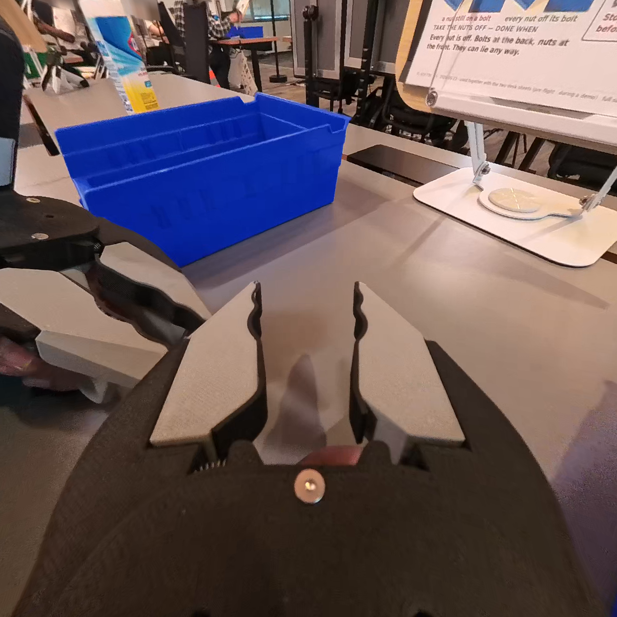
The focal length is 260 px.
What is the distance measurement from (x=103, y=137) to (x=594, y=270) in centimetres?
59.3

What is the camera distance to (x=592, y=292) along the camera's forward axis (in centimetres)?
24.9

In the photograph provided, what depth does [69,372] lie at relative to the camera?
6.00 inches

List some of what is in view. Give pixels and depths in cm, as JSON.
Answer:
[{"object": "blue plastic bin", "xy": [207, 187], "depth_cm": 24.6}, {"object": "table", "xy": [400, 300], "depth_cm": 25.0}, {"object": "tilted printed sheet", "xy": [500, 50], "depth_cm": 23.0}]

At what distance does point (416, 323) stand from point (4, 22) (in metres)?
0.284

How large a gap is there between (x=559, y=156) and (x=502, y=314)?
1.675m

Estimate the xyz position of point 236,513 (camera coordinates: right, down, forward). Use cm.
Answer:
(-1.3, 3.6, 4.6)

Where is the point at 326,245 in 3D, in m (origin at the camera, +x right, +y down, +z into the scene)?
(0.022, -0.076, 0.311)

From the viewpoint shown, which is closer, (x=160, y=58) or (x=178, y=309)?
(x=178, y=309)

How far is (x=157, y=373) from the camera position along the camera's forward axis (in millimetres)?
78

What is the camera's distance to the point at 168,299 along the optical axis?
134 mm

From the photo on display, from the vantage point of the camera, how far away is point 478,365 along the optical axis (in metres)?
0.202

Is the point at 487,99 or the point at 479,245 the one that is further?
the point at 479,245

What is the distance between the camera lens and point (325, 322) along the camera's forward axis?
23.4 centimetres

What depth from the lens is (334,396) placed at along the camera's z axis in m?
0.189

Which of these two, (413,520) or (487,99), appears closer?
(413,520)

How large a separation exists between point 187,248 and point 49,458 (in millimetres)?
200

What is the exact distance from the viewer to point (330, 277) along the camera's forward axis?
0.273 metres
